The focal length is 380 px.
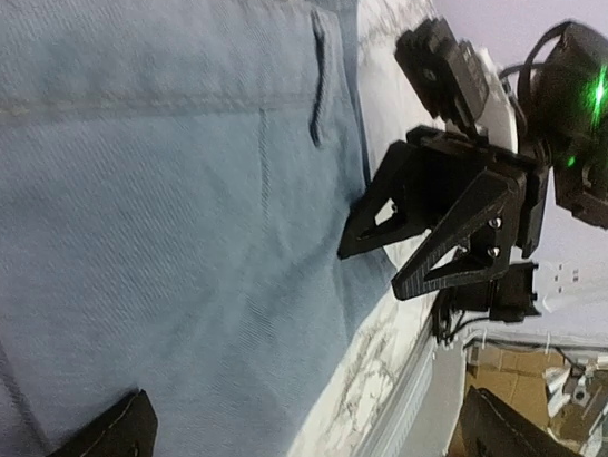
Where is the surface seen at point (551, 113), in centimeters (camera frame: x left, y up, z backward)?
(-16.1, 7.4, -20.0)

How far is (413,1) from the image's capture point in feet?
1.37

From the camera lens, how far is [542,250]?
2.095 feet

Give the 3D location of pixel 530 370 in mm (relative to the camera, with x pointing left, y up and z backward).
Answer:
(-1395, -879, -1917)

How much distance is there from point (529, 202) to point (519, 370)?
7.628ft

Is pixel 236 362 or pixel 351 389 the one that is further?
pixel 351 389

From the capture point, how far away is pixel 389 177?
8.43 inches

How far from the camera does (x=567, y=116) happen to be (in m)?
0.19

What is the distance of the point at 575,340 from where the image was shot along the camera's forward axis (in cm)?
65.2

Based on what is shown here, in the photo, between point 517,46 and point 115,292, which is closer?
point 115,292

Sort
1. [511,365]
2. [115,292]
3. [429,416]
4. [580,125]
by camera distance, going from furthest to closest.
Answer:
[511,365] → [429,416] → [580,125] → [115,292]

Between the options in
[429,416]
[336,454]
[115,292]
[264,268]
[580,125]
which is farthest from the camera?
[429,416]

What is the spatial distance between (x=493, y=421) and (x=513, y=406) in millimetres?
2635

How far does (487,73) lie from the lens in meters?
0.16

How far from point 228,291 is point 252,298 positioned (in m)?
0.01

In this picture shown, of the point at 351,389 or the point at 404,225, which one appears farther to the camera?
the point at 351,389

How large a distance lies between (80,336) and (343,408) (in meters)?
0.22

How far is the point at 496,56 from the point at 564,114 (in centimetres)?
48.3

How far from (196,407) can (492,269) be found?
169 mm

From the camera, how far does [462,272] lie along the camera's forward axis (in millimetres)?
193

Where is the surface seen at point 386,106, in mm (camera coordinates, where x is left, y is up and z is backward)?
(-74, 108, -317)

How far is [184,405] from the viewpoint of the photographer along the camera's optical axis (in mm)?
109

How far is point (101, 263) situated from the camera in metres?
0.09
